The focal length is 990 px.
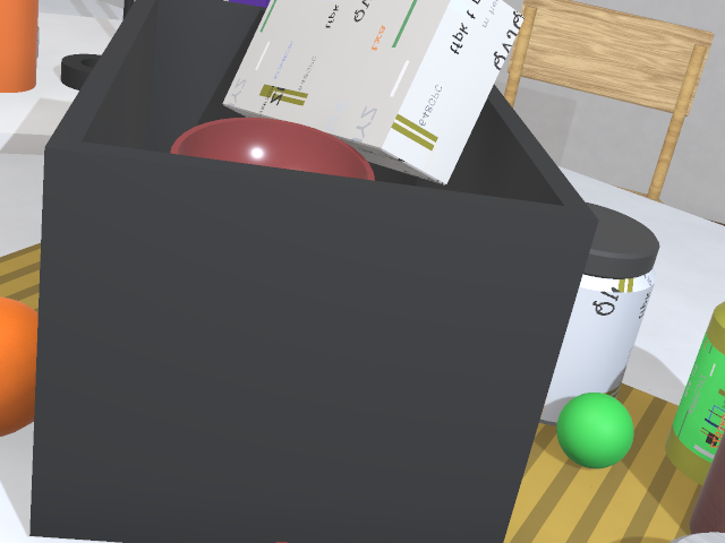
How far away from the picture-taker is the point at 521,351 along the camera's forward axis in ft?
1.281

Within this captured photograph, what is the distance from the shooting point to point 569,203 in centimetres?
38.0

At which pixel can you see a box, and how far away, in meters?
(378, 74), 0.467 meters

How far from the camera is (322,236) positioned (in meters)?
0.361

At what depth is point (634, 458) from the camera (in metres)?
0.540

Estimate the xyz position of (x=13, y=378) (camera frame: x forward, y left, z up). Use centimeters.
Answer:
(43.6, 15.4, -4.7)

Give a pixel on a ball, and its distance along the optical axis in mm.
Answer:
(595, 430), 502 mm

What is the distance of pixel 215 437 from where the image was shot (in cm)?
39.6

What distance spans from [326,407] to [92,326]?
0.315 ft

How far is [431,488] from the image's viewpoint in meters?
0.416

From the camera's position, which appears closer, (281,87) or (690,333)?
(281,87)

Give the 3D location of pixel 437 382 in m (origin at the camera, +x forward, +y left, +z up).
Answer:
(0.394, -0.030, -0.044)

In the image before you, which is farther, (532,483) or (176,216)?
(532,483)

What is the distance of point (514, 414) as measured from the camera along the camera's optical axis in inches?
15.89

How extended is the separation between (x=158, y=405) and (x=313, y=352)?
0.064 m

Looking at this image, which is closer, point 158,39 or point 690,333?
point 158,39

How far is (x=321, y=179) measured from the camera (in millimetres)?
356

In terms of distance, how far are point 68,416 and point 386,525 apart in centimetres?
14.0

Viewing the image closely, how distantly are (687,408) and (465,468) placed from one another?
6.99 inches
